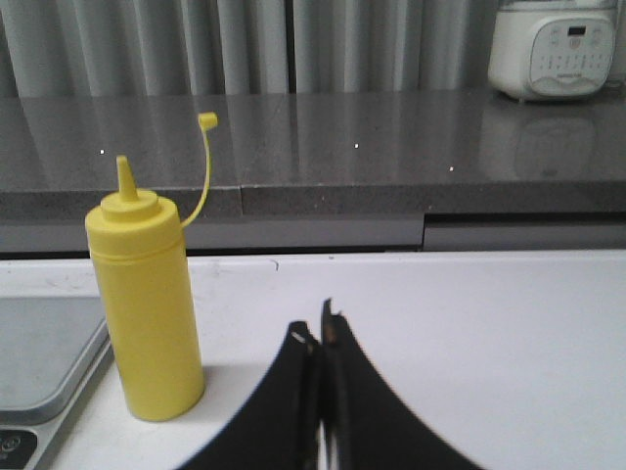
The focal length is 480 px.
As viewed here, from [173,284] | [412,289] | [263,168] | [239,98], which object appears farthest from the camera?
[239,98]

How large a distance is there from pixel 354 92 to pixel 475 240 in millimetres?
628

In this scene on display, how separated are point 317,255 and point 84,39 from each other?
2.784ft

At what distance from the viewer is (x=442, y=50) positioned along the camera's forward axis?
1.127 meters

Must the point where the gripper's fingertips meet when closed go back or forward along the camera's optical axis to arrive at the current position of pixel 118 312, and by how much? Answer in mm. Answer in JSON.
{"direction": "forward", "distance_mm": 222}

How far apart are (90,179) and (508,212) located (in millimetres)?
532

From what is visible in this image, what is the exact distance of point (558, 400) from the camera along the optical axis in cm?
38.5

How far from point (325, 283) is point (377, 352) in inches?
5.11

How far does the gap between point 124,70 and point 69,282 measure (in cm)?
75.8

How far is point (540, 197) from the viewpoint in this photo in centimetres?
57.8

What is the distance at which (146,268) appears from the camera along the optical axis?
32.7 cm

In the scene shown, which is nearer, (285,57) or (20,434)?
(20,434)

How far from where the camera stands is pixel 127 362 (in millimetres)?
359

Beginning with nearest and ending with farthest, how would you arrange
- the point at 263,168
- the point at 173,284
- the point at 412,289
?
the point at 173,284 → the point at 412,289 → the point at 263,168

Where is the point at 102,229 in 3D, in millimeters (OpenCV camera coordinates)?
(-136, 4, 317)

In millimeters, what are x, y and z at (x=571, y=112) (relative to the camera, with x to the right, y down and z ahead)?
(466, -198, 865)

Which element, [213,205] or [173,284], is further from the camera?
[213,205]

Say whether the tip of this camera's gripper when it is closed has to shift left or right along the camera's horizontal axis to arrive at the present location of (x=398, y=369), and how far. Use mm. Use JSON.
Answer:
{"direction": "right", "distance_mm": 75}

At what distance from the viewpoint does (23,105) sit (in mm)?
1075

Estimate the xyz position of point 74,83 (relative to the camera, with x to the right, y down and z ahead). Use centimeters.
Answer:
(-57.4, -34.1, 118.5)

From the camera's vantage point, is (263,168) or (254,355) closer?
(254,355)

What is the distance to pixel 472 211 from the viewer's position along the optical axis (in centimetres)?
58.9

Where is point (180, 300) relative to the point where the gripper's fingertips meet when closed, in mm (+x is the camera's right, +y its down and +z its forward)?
(-98, 24, 237)

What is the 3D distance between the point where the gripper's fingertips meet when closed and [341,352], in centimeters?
2.4

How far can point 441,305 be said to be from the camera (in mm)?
513

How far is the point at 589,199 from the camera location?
57.7 cm

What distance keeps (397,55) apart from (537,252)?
0.660 metres
